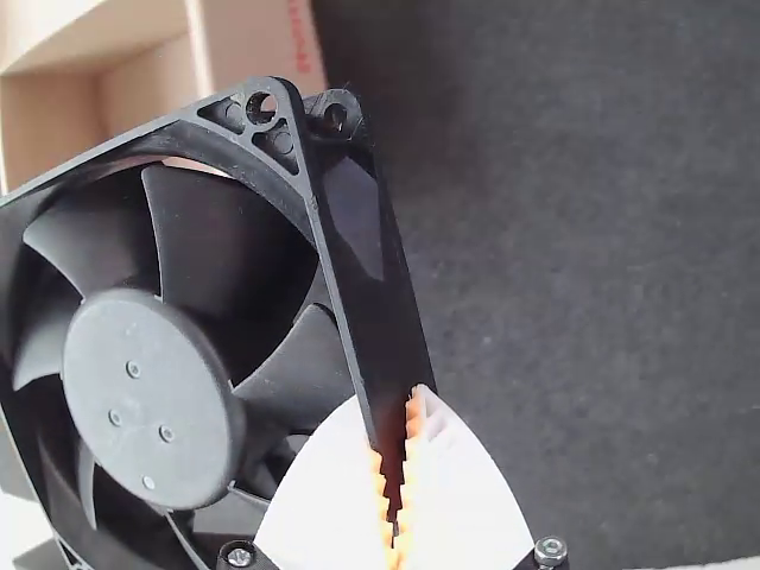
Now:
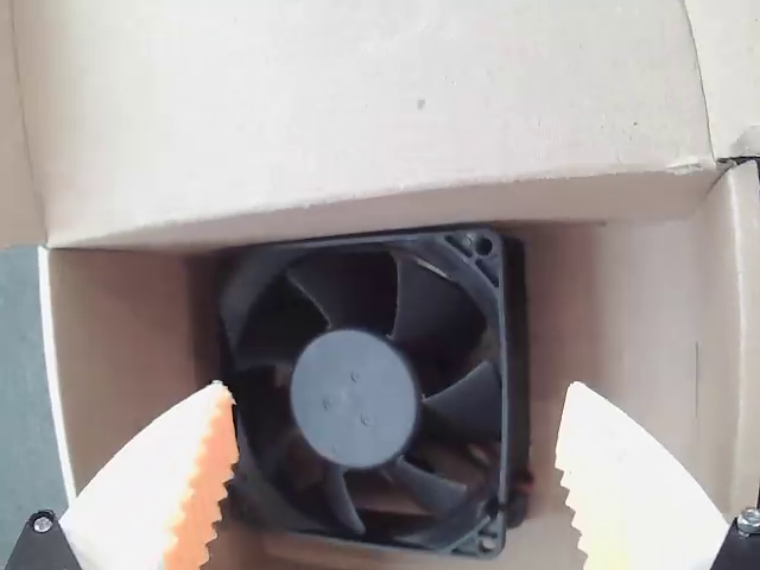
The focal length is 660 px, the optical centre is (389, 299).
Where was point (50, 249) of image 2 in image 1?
[0, 77]
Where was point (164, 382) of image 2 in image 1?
[62, 136]
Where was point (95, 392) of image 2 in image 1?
[23, 139]
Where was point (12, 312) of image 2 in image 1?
out of view
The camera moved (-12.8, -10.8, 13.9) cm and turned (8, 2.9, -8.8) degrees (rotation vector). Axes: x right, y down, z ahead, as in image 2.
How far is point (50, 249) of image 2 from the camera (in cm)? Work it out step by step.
Same point in image 1: (0, 77)
Lens distortion: too large to triangulate
Depth by eye ≈ 15.6 cm
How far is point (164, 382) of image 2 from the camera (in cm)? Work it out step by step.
Same point in image 1: (62, 136)
Lens distortion: too large to triangulate
Depth by eye ≈ 19.8 cm
